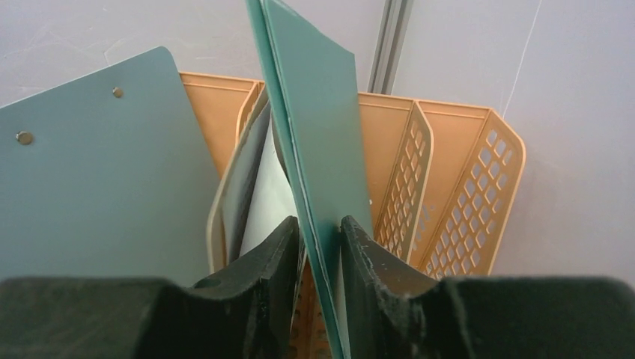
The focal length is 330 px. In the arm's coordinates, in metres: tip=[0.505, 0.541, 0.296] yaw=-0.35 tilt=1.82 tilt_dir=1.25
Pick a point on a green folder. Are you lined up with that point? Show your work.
Green folder: pixel (298, 82)
Going straight down, the gripper lands at: (318, 222)
Error right in the image ≈ -0.014 m
Error up in the image ≈ -0.001 m
Image right, in the arm's axes = (cos(yaw), sin(yaw)) = (cos(-0.35), sin(-0.35)) = (0.939, -0.343)
Image up, in the arm's axes = (-sin(yaw), cos(yaw)) = (0.343, 0.939)
Move = error right × image right + error up × image up = -0.014 × (0.939, -0.343) + (-0.001) × (0.343, 0.939) = (-0.013, 0.004) m
New position = tip + move = (0.505, 0.541) + (-0.013, 0.004) = (0.492, 0.545) m
Distance to move = √((-0.013)² + 0.004²) = 0.014 m
Lined up (within 0.02 m)? 0.014 < 0.02, so yes
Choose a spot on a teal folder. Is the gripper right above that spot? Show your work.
Teal folder: pixel (108, 185)
Going straight down, the gripper lands at: (318, 222)
Error right in the image ≈ -0.145 m
Error up in the image ≈ 0.074 m
Image right, in the arm's axes = (cos(yaw), sin(yaw)) = (cos(-0.35), sin(-0.35)) = (0.939, -0.343)
Image up, in the arm's axes = (-sin(yaw), cos(yaw)) = (0.343, 0.939)
Move = error right × image right + error up × image up = -0.145 × (0.939, -0.343) + 0.074 × (0.343, 0.939) = (-0.111, 0.119) m
New position = tip + move = (0.505, 0.541) + (-0.111, 0.119) = (0.394, 0.660) m
Distance to move = √((-0.111)² + 0.119²) = 0.163 m
Lined up (within 0.02 m)? 0.163 ≥ 0.02, so no
